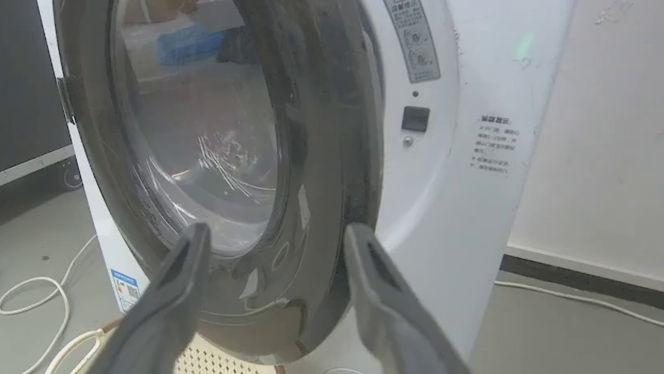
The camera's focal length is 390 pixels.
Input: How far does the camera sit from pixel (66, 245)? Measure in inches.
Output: 38.0
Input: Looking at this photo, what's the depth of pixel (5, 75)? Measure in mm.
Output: 948
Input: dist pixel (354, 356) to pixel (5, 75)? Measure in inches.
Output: 45.2
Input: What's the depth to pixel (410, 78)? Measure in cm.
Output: 36.9
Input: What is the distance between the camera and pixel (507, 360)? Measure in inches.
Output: 28.7
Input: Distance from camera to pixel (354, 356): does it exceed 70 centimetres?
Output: no
